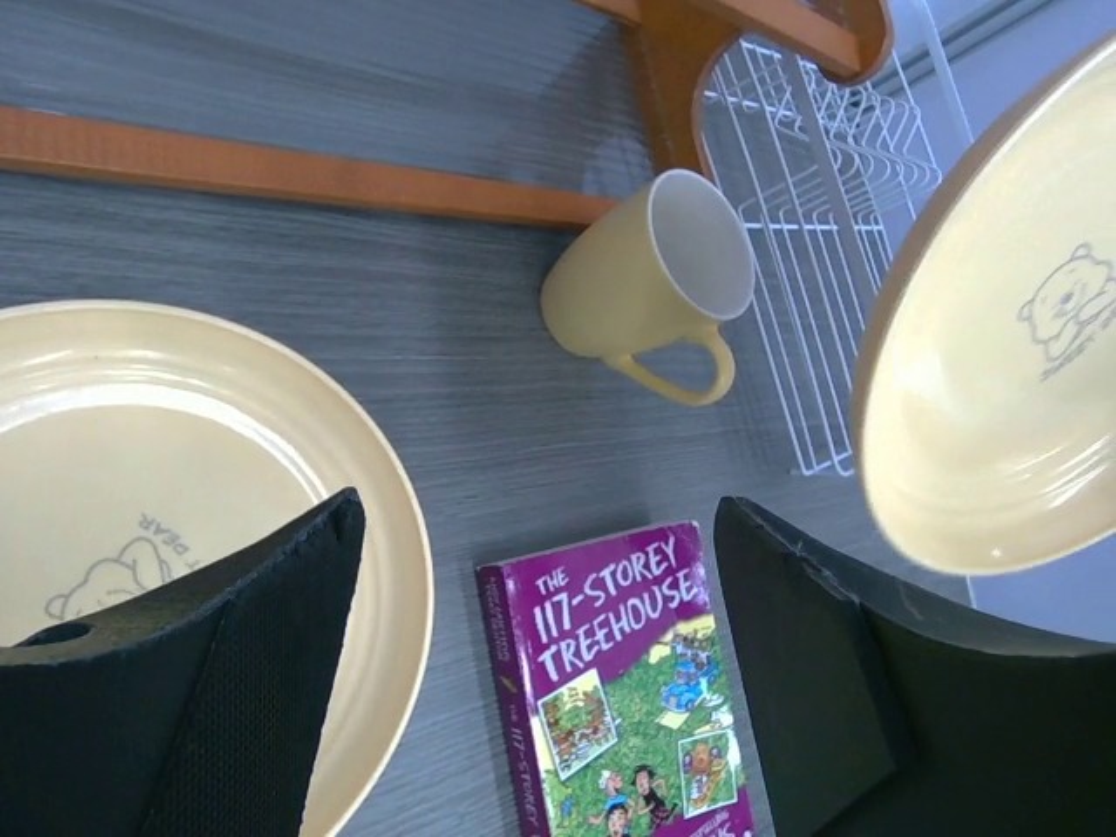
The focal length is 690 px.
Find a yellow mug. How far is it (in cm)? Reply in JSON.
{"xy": [660, 271], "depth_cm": 31.9}
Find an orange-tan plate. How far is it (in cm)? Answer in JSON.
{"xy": [986, 374], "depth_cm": 23.4}
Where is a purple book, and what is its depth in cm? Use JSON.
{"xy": [602, 632], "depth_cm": 34.6}
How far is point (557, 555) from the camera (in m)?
0.339
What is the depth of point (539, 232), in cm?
41.3
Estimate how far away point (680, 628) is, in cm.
37.6
